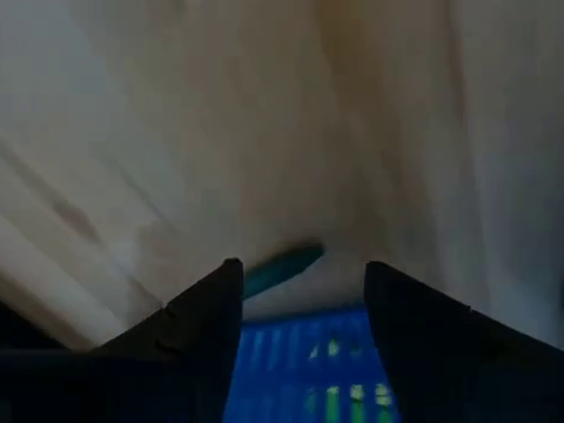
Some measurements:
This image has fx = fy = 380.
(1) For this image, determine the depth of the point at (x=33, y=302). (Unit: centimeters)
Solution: around 15.1 centimeters
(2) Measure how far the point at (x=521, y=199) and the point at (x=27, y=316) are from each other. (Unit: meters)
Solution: around 0.187 meters
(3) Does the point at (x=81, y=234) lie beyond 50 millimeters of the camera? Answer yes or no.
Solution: yes
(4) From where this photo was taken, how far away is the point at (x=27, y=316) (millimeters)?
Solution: around 159 millimeters
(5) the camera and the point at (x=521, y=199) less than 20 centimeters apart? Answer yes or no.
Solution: yes
